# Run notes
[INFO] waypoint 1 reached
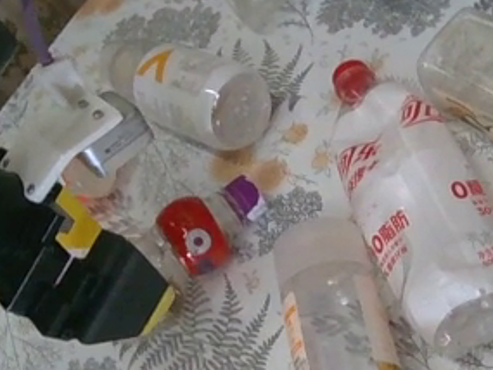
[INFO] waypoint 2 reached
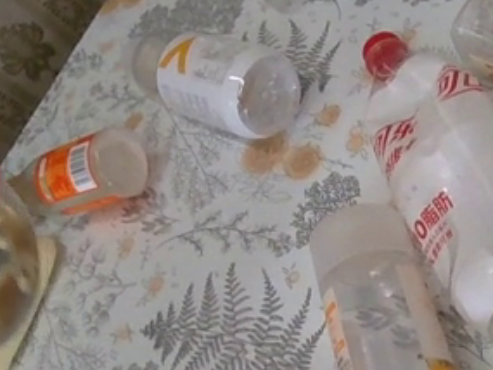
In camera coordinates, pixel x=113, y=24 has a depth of 76.0 centimetres.
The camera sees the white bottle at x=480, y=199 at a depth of 33.3 centimetres.
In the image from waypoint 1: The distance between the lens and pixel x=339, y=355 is 34.1 centimetres.
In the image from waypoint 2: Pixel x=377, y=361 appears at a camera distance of 31.1 centimetres.
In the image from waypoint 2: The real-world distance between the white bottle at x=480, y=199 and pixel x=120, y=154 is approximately 31.0 centimetres.
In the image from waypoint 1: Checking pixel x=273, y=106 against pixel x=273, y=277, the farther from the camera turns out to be pixel x=273, y=106.
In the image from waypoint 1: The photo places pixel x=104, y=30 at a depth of 75.9 centimetres.
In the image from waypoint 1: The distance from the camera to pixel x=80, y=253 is 48.4 centimetres.
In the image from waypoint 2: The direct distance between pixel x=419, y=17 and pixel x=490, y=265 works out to 24.2 centimetres.
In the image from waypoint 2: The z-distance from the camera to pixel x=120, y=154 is 55.3 centimetres.
